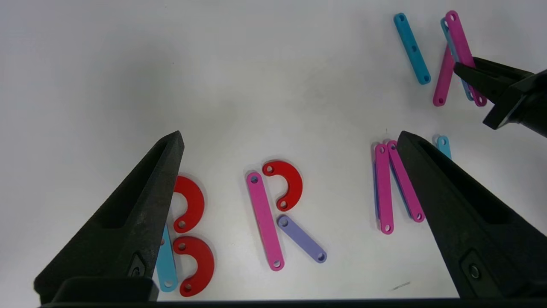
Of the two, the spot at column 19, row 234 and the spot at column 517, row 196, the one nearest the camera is the spot at column 19, row 234.
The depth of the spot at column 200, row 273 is 33.9 cm.
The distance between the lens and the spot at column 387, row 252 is 40.5 cm.
